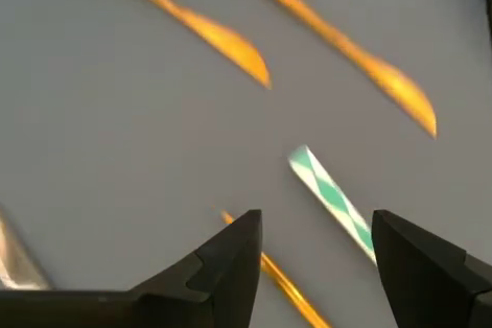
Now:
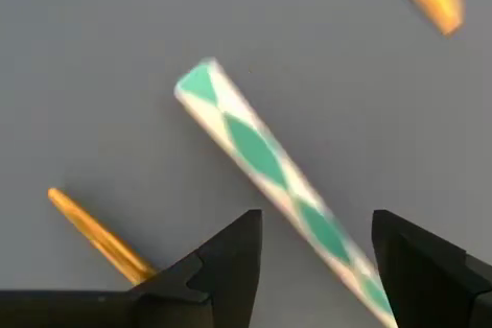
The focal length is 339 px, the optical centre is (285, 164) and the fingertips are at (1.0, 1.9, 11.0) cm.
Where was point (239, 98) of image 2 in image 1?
[321, 167]
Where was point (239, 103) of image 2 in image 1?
[322, 170]
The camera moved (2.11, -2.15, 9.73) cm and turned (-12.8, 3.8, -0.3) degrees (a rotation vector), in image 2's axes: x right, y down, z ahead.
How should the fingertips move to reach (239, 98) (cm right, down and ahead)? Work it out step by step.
In image 1: (321, 167)
Lens distortion: small
With the camera's turn undone = (321, 167) rotated by (12.8, -3.8, 0.3) degrees = (299, 90)
Parallax in x = 299 − 239 = 60 px
Pixels from centre = 299 − 285 = 14 px
Depth = (focal length × move right − pixels from centre × move ahead) ÷ parallax = (339 × 2.11 − 14 × 9.73) ÷ 60 = (715.29 − 136.22) ÷ 60 = 579.07 ÷ 60 = 9.7 cm
Right of the camera = (x − centre x) × depth ÷ focal length = (239 − 285) × 9.7 ÷ 339 = -1.3 cm
Down from the camera = (y − centre y) × depth ÷ focal length = (98 − 164) × 9.7 ÷ 339 = -1.9 cm
From the fingertips = (right, down, depth) − fingertips = (-1.3, -1.9, 9.7) − (1.0, 1.9, 11.0) = (-2.3, -3.8, -1.3) cm
Would the fingertips close on that exact spot? no
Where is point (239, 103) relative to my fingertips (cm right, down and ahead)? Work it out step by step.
In image 1: (322, 170)
Lens distortion: small
With the camera's turn undone = (322, 170) rotated by (12.8, -3.8, 0.3) degrees = (300, 94)
Parallax in x = 300 − 239 = 61 px
Pixels from centre = 300 − 285 = 15 px
Depth = (focal length × move right − pixels from centre × move ahead) ÷ parallax = (339 × 2.11 − 15 × 9.73) ÷ 61 = (715.29 − 145.95) ÷ 61 = 569.34 ÷ 61 = 9.3 cm
Right of the camera = (x − centre x) × depth ÷ focal length = (239 − 285) × 9.3 ÷ 339 = -1.3 cm
Down from the camera = (y − centre y) × depth ÷ focal length = (103 − 164) × 9.3 ÷ 339 = -1.7 cm
From the fingertips = (right, down, depth) − fingertips = (-1.3, -1.7, 9.3) − (1.0, 1.9, 11.0) = (-2.3, -3.6, -1.7) cm
Would the fingertips close on that exact spot? no
